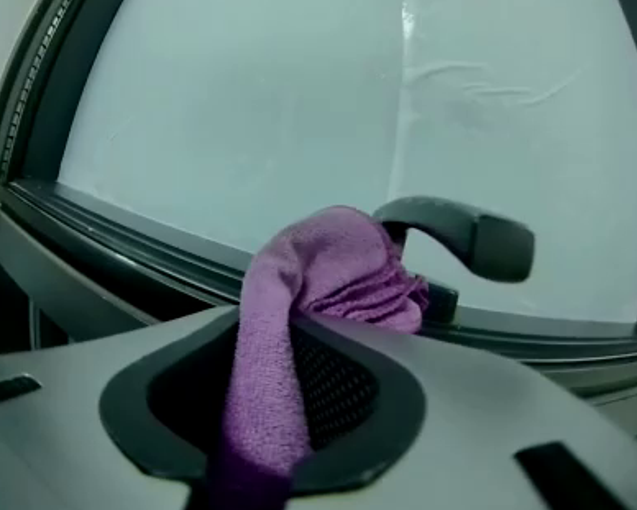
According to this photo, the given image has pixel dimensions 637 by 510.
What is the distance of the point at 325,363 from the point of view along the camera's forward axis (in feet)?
0.29

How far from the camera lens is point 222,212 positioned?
20.6cm

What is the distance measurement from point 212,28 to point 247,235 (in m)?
0.23

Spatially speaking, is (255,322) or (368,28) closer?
(255,322)

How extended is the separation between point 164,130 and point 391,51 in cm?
23.6

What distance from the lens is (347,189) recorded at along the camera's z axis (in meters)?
0.20

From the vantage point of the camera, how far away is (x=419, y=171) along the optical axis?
0.627ft

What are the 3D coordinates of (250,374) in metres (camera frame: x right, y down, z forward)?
(-0.025, 0.048, 0.095)

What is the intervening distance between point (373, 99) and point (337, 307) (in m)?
0.17

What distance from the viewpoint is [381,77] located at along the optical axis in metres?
0.18

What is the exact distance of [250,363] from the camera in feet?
0.32

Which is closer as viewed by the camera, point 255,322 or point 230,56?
point 255,322

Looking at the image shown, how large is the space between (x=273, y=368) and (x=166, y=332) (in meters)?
0.04

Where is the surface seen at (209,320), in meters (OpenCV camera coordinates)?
(-0.043, 0.028, 0.096)

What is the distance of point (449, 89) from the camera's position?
0.581ft

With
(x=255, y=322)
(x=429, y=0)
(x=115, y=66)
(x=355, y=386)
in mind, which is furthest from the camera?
(x=115, y=66)

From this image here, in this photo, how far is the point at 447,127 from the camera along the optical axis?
18.3 centimetres

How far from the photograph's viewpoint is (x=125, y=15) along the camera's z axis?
0.17 m

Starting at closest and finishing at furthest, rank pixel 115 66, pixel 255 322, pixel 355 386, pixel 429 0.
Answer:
pixel 355 386, pixel 255 322, pixel 429 0, pixel 115 66

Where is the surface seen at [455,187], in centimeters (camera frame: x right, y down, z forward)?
(11.5, -5.0, 19.2)

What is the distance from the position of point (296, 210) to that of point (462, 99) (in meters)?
0.18

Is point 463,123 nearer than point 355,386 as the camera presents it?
No

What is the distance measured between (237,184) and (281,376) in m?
0.16
